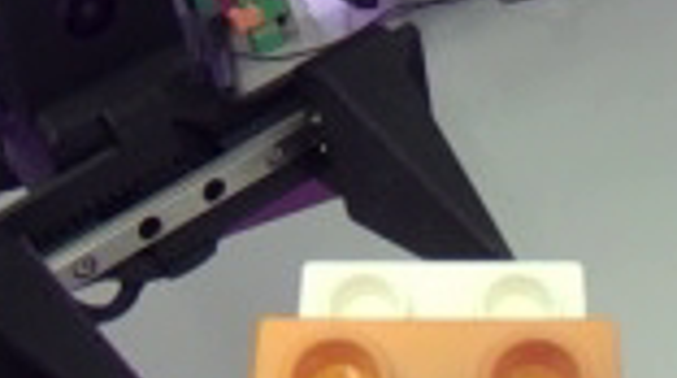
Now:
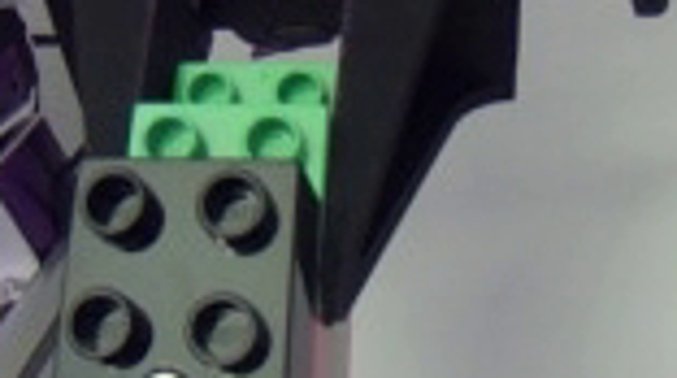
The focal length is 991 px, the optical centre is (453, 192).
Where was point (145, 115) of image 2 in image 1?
moved
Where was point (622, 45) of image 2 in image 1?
hidden
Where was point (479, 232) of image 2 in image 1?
out of view
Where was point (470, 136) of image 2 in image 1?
out of view
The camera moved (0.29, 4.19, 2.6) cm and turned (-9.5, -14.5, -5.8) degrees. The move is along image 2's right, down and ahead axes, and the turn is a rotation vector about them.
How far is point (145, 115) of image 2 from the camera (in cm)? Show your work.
Match in image 1: it moved, so can't triangulate
Estimated depth ≈ 15.0 cm
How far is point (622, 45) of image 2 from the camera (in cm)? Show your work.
Match in image 1: hidden, so can't triangulate
Estimated depth ≈ 54.3 cm
